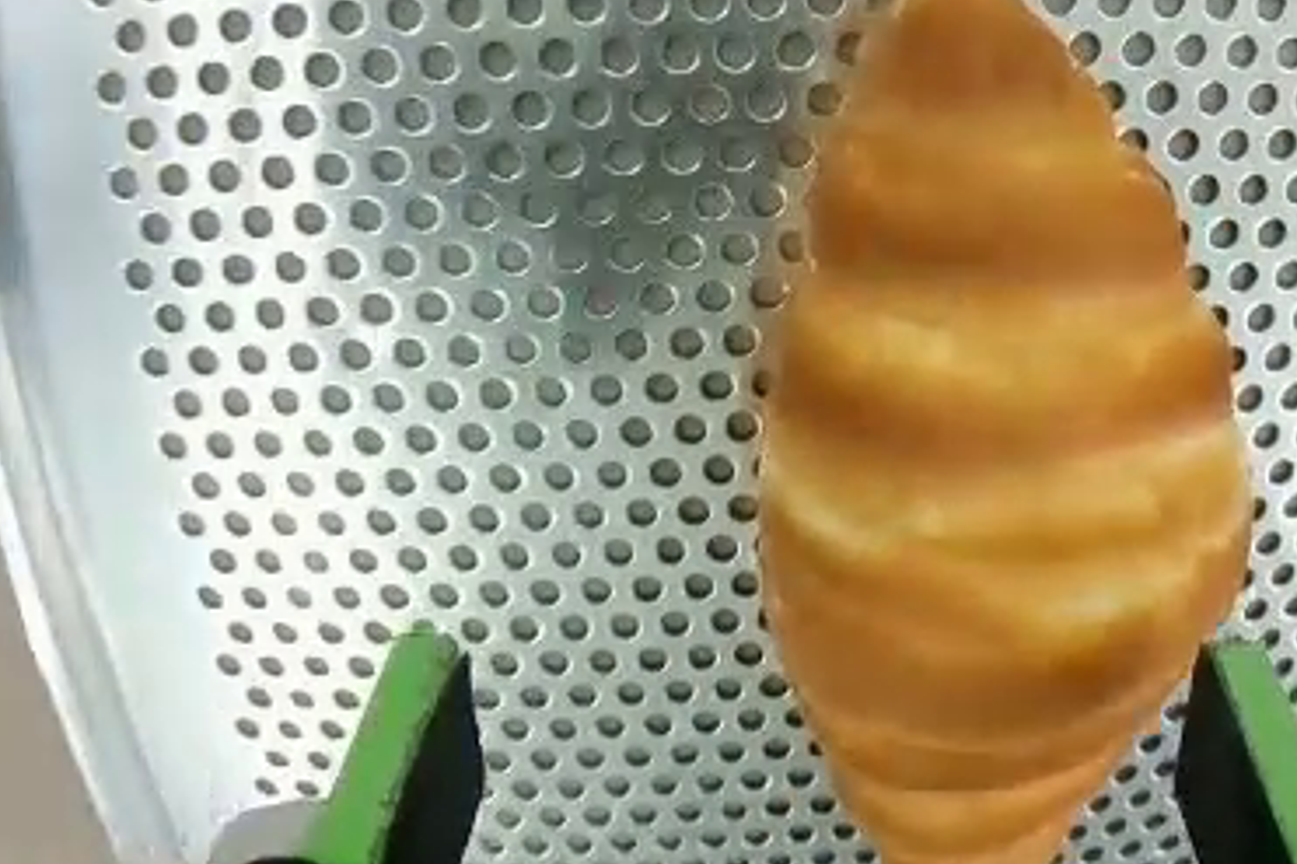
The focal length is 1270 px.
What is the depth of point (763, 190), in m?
0.18
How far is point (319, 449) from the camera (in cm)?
18.0
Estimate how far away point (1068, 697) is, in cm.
15.5
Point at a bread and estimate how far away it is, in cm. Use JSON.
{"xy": [1008, 505], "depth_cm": 14.6}
